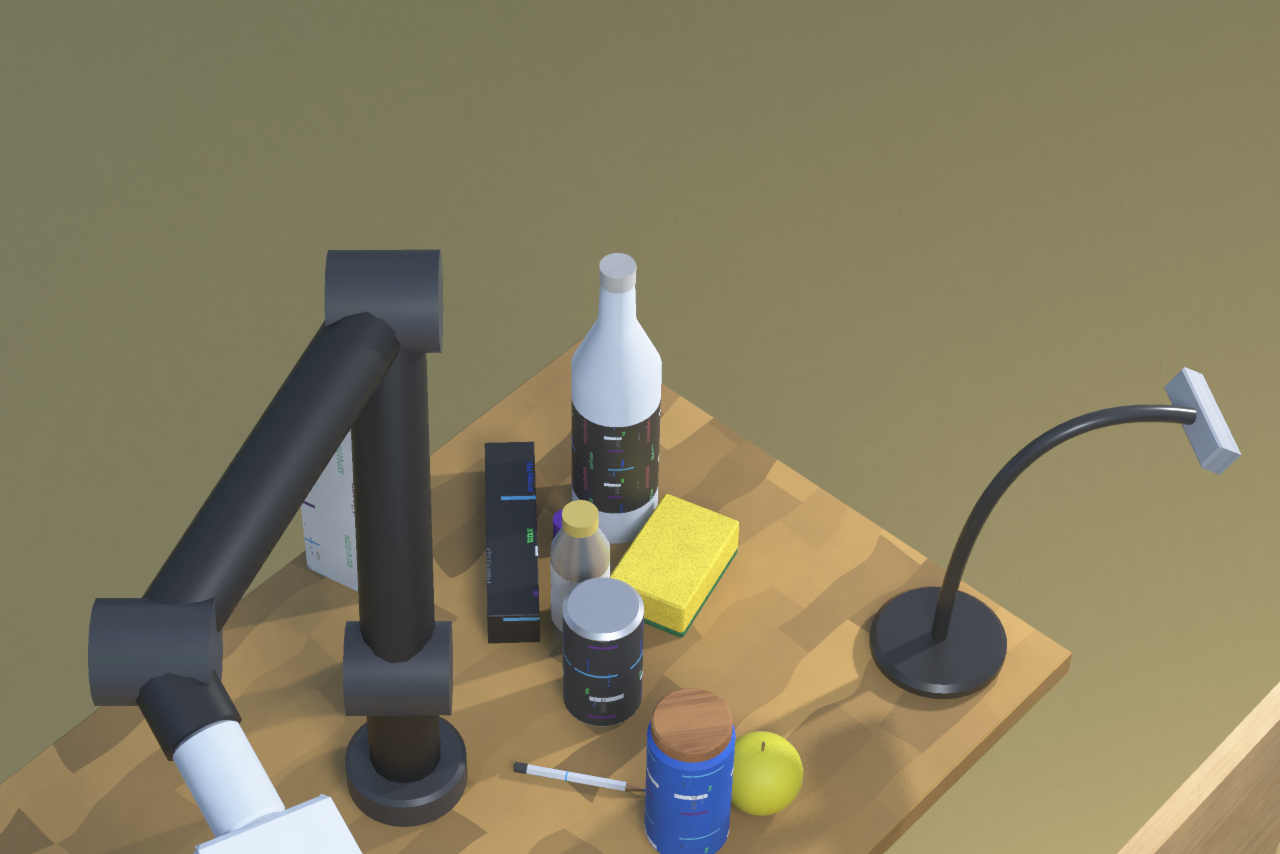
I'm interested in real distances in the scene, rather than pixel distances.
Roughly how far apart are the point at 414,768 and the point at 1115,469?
4.912ft

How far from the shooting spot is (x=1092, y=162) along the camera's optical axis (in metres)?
3.89

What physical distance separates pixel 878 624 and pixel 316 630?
479mm

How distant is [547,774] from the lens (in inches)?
90.27

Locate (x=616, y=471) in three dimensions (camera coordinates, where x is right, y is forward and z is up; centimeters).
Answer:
(-2.0, 240.2, -3.8)

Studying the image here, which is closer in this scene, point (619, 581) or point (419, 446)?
point (419, 446)

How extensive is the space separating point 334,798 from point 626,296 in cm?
47.1

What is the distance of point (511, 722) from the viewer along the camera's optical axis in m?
2.34

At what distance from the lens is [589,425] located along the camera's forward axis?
237.0cm

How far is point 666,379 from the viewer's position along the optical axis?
11.800 ft

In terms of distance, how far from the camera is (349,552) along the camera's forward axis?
94.25 inches

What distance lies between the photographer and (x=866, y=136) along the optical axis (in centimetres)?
392.3

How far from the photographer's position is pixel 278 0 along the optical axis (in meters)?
4.11

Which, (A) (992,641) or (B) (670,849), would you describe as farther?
(A) (992,641)

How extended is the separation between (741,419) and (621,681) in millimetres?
1287

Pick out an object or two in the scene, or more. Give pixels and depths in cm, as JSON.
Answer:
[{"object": "box", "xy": [511, 543], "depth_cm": 242.0}, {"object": "jar", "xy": [689, 773], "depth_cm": 215.1}]

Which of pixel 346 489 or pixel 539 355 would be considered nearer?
pixel 346 489

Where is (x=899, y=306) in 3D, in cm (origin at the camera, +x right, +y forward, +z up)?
(34.1, 369.4, 15.8)
